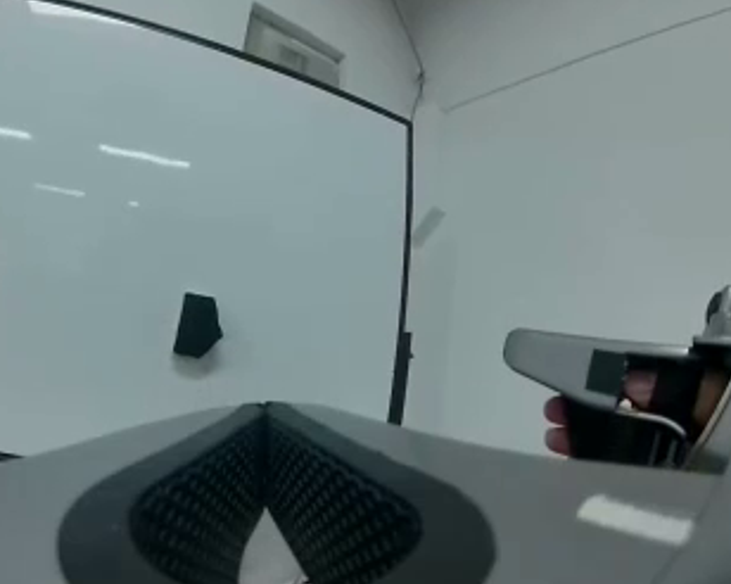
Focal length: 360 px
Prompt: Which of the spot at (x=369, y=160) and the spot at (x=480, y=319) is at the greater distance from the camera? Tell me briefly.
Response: Farther: the spot at (x=480, y=319)

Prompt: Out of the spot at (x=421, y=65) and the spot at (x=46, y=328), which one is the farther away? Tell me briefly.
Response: The spot at (x=421, y=65), by depth.

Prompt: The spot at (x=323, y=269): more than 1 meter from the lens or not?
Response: no

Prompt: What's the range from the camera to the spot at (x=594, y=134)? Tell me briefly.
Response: The spot at (x=594, y=134) sits about 1.21 meters away.

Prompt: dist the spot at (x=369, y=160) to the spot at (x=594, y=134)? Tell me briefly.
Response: Looks like 0.95 meters.

